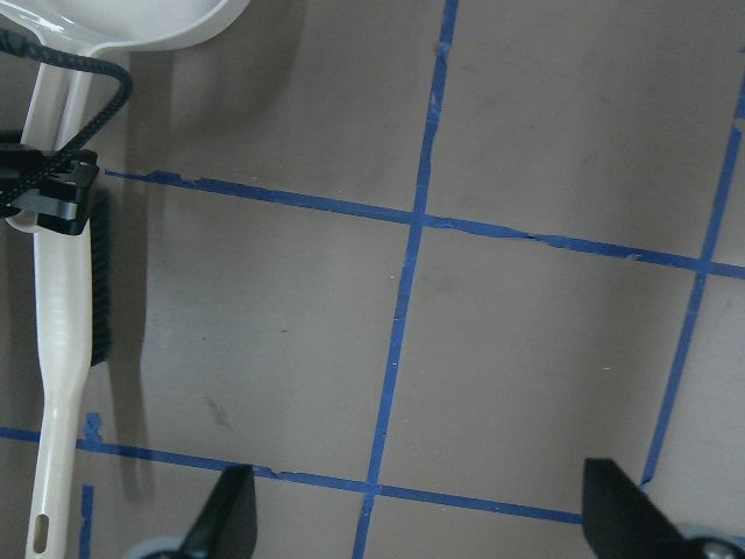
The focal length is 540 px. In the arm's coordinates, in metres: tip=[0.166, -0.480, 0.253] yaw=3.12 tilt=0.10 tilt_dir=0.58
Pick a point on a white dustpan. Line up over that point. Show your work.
White dustpan: pixel (86, 28)
Going straight down, the gripper lands at: (419, 297)
Error right in the picture ≈ -0.233 m
Error up in the picture ≈ 0.200 m
Picture right, in the arm's axes = (cos(yaw), sin(yaw)) = (cos(3.12), sin(3.12)) = (-1.000, 0.022)
Picture up, in the arm's axes = (-sin(yaw), cos(yaw)) = (-0.022, -1.000)
Move = error right · picture right + error up · picture up = -0.233 · (-1.000, 0.022) + 0.200 · (-0.022, -1.000) = (0.229, -0.205) m
New position = tip + move = (0.166, -0.480) + (0.229, -0.205) = (0.395, -0.685) m
Length of the move = √(0.229² + (-0.205)²) = 0.307 m
Lined up before moving (within 0.02 m)? 0.307 ≥ 0.02, so no
